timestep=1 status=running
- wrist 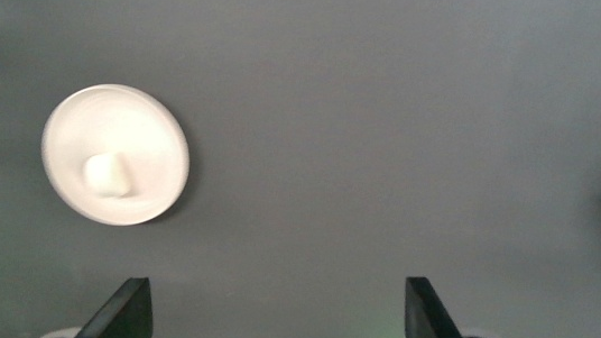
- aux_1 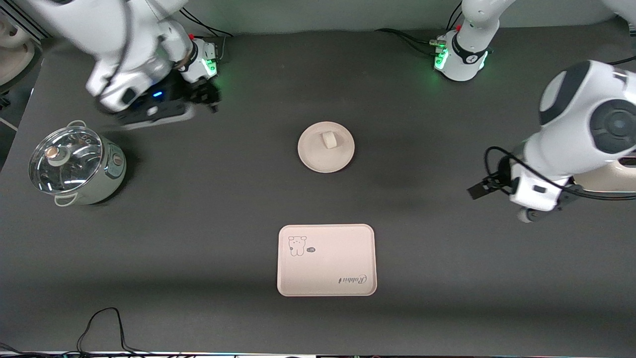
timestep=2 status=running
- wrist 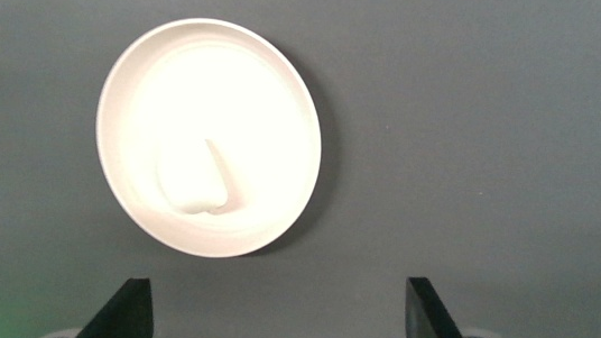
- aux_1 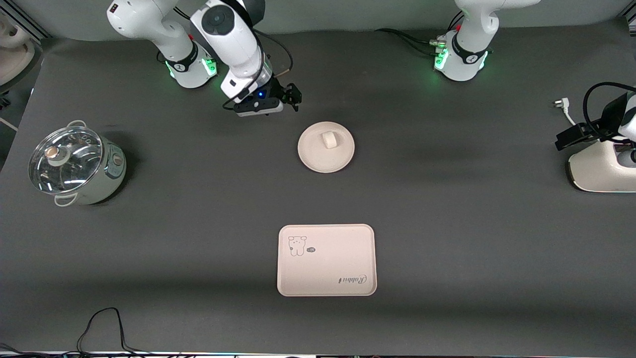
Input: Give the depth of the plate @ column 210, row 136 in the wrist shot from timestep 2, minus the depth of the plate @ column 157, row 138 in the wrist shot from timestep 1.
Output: -222 millimeters
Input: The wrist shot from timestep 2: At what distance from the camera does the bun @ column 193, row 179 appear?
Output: 353 millimeters
